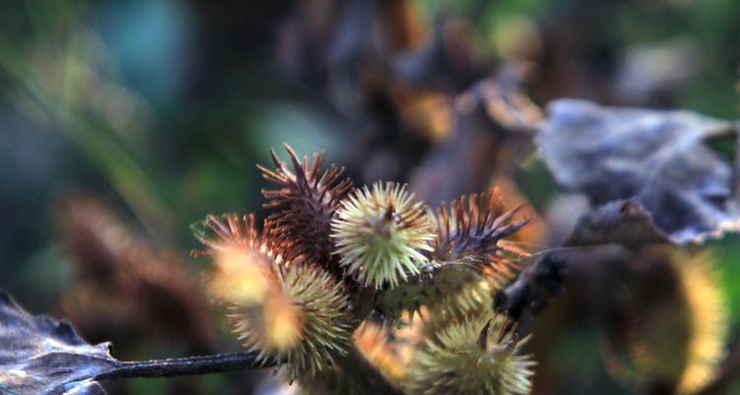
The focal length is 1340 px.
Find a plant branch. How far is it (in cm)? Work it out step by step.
Pixel: (184, 366)
Opposite edges: (95, 378), (266, 366)
Span in pixels = √((266 - 95)² + (378 - 366)²) = 171 px
Physical span ≈ 2.6 cm
Distance = focal length · physical span / span in pixels = 1340 · 2.6 / 171 = 20.4 cm
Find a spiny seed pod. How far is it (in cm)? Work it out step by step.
Pixel: (275, 299)
Opposite edges: (206, 218), (331, 362)
Span in pixels = √((331 - 206)² + (362 - 218)²) = 191 px
Physical span ≈ 2.8 cm
Distance = focal length · physical span / span in pixels = 1340 · 2.8 / 191 = 19.6 cm
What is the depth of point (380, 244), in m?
0.20
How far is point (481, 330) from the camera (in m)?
0.21
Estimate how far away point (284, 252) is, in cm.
20.5
